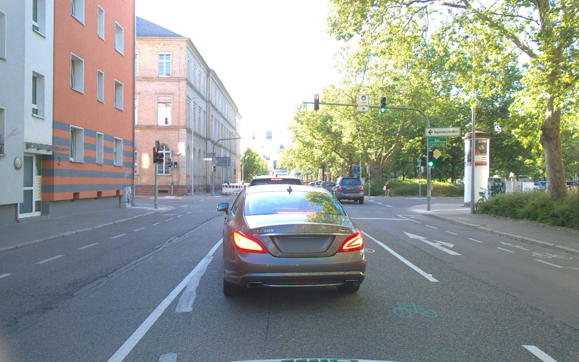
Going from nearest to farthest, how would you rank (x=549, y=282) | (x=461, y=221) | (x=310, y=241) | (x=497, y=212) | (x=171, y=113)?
(x=310, y=241) < (x=549, y=282) < (x=461, y=221) < (x=497, y=212) < (x=171, y=113)

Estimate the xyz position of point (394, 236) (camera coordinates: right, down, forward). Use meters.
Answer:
(2.89, 1.58, 13.99)

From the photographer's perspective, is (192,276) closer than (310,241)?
No

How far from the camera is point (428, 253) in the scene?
1057cm

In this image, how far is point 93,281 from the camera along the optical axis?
25.2 ft

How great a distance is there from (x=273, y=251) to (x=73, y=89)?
16.6m

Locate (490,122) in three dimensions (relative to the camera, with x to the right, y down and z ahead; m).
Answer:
(20.77, -5.56, 51.43)

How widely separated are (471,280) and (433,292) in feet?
4.09

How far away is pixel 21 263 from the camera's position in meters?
9.17

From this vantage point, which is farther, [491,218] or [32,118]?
[491,218]

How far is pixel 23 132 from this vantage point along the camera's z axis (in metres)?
15.6

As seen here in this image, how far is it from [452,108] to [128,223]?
116 ft

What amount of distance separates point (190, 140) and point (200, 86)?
8.36m

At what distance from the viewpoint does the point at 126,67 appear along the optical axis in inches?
1022

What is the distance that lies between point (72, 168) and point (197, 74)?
32108mm

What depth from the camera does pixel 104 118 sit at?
74.7ft

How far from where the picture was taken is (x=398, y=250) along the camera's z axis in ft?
36.1

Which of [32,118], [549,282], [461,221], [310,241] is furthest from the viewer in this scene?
[461,221]

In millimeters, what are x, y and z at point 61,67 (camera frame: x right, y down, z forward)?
(-8755, -3960, 18357)

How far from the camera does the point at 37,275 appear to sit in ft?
26.8

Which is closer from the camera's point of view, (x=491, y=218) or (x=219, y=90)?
(x=491, y=218)

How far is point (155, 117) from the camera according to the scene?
44.1 meters

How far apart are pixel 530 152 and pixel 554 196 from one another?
404cm
